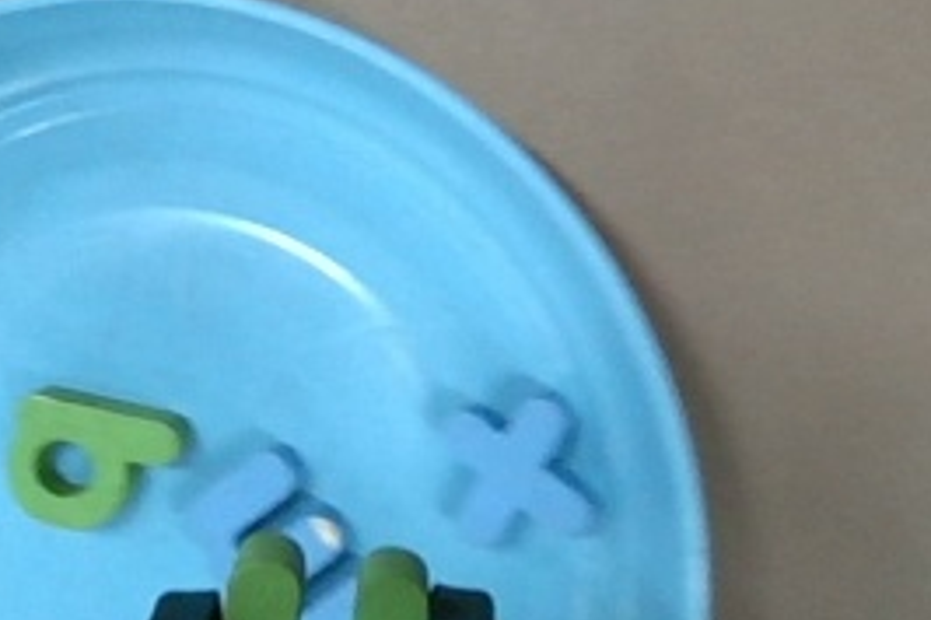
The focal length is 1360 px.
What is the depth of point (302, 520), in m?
0.25
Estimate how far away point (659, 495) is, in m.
0.22
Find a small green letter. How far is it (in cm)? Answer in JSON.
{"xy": [124, 439], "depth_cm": 24.8}
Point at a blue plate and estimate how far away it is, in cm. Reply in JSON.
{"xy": [187, 201], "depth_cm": 25.0}
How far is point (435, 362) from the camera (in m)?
0.24
